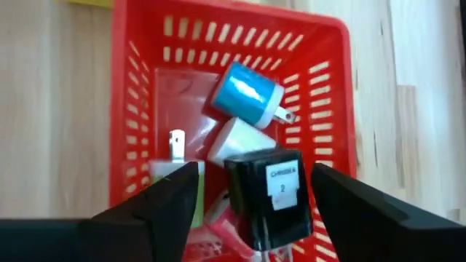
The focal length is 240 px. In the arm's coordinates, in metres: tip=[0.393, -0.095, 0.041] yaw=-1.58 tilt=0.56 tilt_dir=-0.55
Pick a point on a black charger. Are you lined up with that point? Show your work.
Black charger: pixel (269, 196)
Spot straight below the gripper: (256, 171)
Error right in the image ≈ 0.000 m
Error up in the image ≈ -0.009 m
Image right, in the arm's axes = (cos(yaw), sin(yaw)) = (cos(-1.58), sin(-1.58)) = (-0.009, -1.000)
Image up, in the arm's axes = (-sin(yaw), cos(yaw)) = (1.000, -0.009)
Move = error right · image right + error up · image up = 0.000 · (-0.009, -1.000) + (-0.009) · (1.000, -0.009) = (-0.009, 0.000) m
Target = tip + move = (0.393, -0.095) + (-0.009, 0.000) = (0.384, -0.095) m
Distance to move = √((-0.009)² + 0.000²) = 0.009 m
Lined up (within 0.02 m)? 0.009 < 0.02, so yes
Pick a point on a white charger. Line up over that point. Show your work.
White charger: pixel (233, 138)
Spot straight below the gripper: (256, 171)
Error right in the image ≈ -0.004 m
Error up in the image ≈ 0.017 m
Image right, in the arm's axes = (cos(yaw), sin(yaw)) = (cos(-1.58), sin(-1.58)) = (-0.009, -1.000)
Image up, in the arm's axes = (-sin(yaw), cos(yaw)) = (1.000, -0.009)
Move = error right · image right + error up · image up = -0.004 · (-0.009, -1.000) + 0.017 · (1.000, -0.009) = (0.017, 0.004) m
Target = tip + move = (0.393, -0.095) + (0.017, 0.004) = (0.410, -0.091) m
Distance to move = √(0.017² + 0.004²) = 0.017 m
Lined up already (within 0.02 m)? 0.017 < 0.02, so yes
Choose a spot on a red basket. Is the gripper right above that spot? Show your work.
Red basket: pixel (346, 109)
Spot straight below the gripper: (256, 171)
Error right in the image ≈ 0.050 m
Error up in the image ≈ 0.031 m
Image right, in the arm's axes = (cos(yaw), sin(yaw)) = (cos(-1.58), sin(-1.58)) = (-0.009, -1.000)
Image up, in the arm's axes = (-sin(yaw), cos(yaw)) = (1.000, -0.009)
Move = error right · image right + error up · image up = 0.050 · (-0.009, -1.000) + 0.031 · (1.000, -0.009) = (0.031, -0.050) m
Target = tip + move = (0.393, -0.095) + (0.031, -0.050) = (0.424, -0.145) m
Distance to move = √(0.031² + (-0.050)²) = 0.059 m
Lined up (within 0.02 m)? 0.059 ≥ 0.02, so no
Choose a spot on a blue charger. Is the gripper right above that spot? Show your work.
Blue charger: pixel (246, 92)
Spot straight below the gripper: (256, 171)
Error right in the image ≈ 0.003 m
Error up in the image ≈ 0.043 m
Image right, in the arm's axes = (cos(yaw), sin(yaw)) = (cos(-1.58), sin(-1.58)) = (-0.009, -1.000)
Image up, in the arm's axes = (-sin(yaw), cos(yaw)) = (1.000, -0.009)
Move = error right · image right + error up · image up = 0.003 · (-0.009, -1.000) + 0.043 · (1.000, -0.009) = (0.043, -0.003) m
Target = tip + move = (0.393, -0.095) + (0.043, -0.003) = (0.436, -0.098) m
Distance to move = √(0.043² + (-0.003)²) = 0.043 m
Lined up (within 0.02 m)? 0.043 ≥ 0.02, so no
